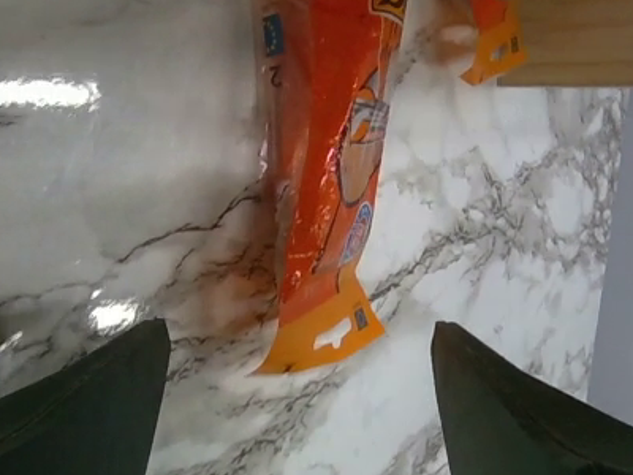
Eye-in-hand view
What distance separates pixel (418, 43) from the camera, in cm? Tell me briefly. -> Its depth is about 27.3 cm.
How far does pixel (26, 363) lie from the point of view of this shot, in cm? Tell me briefly. -> That's 15.5 cm.
Pixel (570, 214) vs pixel (285, 274): is the first one nearer the camera? (yes/no) -> no
Need depth of pixel (625, 284) from the camera. Use cm. Tell me briefly. -> About 61.3 cm from the camera.
What's the distance from my viewpoint to pixel (211, 238), in cm? Tell me briefly. -> 19.7 cm.
Find the distance between pixel (7, 92) and the camera. Use cm. Tell me briefly. -> The camera is 14.2 cm from pixel (7, 92).
